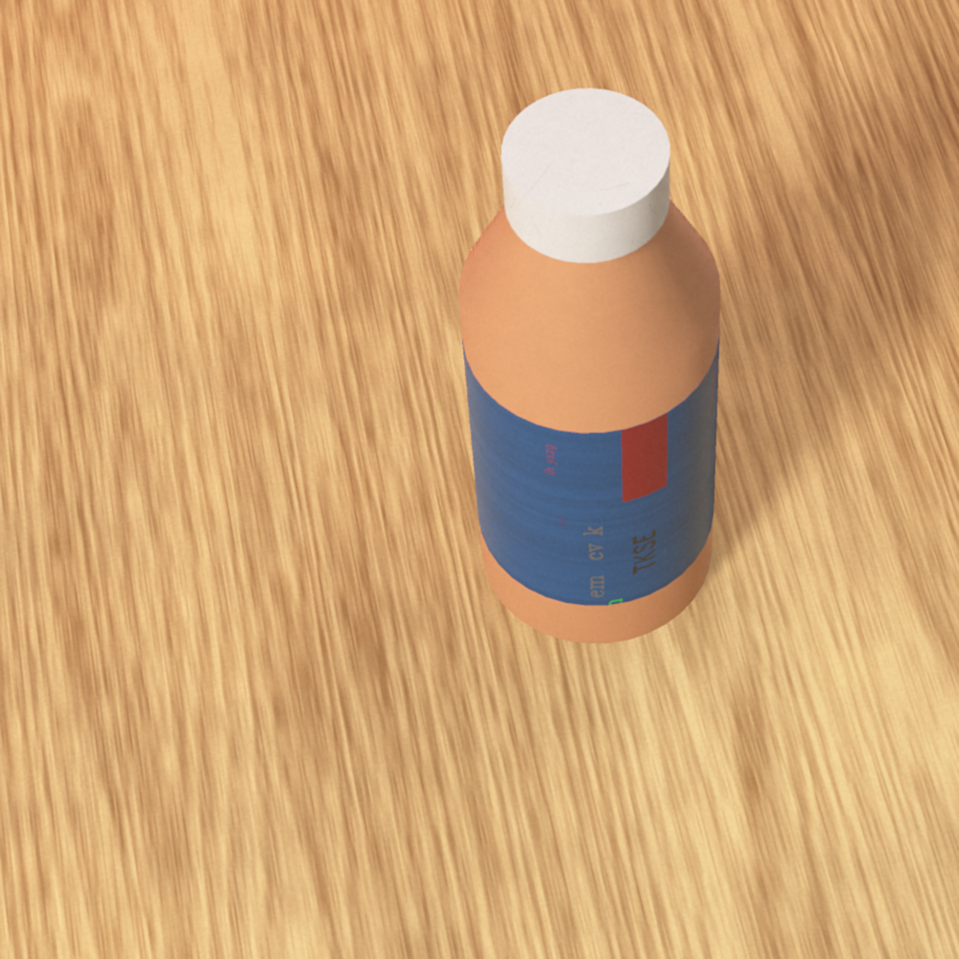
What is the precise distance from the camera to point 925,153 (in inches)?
25.79

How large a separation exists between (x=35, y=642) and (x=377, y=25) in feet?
0.623

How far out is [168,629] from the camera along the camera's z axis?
590 mm

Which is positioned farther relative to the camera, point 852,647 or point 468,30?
point 468,30

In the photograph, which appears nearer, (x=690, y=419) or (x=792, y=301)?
(x=690, y=419)

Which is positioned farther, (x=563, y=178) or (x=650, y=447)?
(x=650, y=447)

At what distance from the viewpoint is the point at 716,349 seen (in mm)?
530

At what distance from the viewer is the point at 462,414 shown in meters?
0.618

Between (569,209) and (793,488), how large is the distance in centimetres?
13.8

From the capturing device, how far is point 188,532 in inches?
23.77

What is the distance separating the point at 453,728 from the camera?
572 millimetres

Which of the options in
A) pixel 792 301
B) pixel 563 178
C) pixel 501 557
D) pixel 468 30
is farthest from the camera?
pixel 468 30

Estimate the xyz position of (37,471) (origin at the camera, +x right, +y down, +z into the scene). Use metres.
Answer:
(-0.098, -0.002, 0.615)

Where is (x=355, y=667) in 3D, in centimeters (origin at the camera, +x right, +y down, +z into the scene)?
(-2.6, 3.9, 58.2)

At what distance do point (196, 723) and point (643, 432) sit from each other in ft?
0.393

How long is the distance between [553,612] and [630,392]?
78 mm

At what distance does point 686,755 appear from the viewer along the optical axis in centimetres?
56.6

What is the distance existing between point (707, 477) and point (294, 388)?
0.112 meters

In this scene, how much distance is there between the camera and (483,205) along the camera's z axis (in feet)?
2.142

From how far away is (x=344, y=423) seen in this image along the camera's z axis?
24.35 inches

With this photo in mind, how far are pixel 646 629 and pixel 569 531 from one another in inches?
1.68

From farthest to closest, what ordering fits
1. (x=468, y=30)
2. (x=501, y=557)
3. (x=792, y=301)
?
(x=468, y=30)
(x=792, y=301)
(x=501, y=557)

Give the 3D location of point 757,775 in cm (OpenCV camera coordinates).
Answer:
(5.6, 6.0, 56.3)
